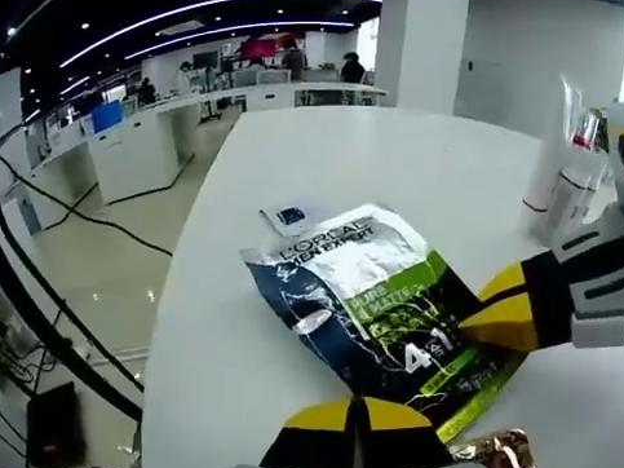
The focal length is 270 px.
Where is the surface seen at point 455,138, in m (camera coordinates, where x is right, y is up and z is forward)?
(0.338, 0.246, 0.577)

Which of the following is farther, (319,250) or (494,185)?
(494,185)

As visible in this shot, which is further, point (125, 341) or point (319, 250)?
point (125, 341)

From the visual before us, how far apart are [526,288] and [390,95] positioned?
115.89 inches

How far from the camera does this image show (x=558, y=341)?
0.082 meters

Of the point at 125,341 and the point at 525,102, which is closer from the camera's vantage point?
the point at 125,341

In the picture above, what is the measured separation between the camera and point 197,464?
0.084 m

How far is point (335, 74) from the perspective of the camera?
3.317m

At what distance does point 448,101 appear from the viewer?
244.8cm

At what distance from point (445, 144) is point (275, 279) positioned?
0.517 metres

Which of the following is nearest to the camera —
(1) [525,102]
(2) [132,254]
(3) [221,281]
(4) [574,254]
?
(4) [574,254]

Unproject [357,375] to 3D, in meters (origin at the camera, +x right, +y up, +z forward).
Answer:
(0.020, -0.065, 0.113)

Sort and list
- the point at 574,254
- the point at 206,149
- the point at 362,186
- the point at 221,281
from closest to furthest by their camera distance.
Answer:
the point at 574,254 < the point at 221,281 < the point at 362,186 < the point at 206,149

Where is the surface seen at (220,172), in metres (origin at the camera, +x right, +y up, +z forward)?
(-0.131, 0.089, 0.367)

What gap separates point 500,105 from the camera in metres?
2.328

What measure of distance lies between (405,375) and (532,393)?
0.086m

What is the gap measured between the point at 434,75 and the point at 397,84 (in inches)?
16.65

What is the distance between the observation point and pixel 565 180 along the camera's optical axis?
0.614 feet

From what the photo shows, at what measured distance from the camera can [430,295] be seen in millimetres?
139

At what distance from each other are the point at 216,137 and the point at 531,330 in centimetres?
398.9

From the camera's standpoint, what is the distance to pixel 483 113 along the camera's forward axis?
261.7 cm

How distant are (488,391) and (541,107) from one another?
3.060 m

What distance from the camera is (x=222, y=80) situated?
3.978m
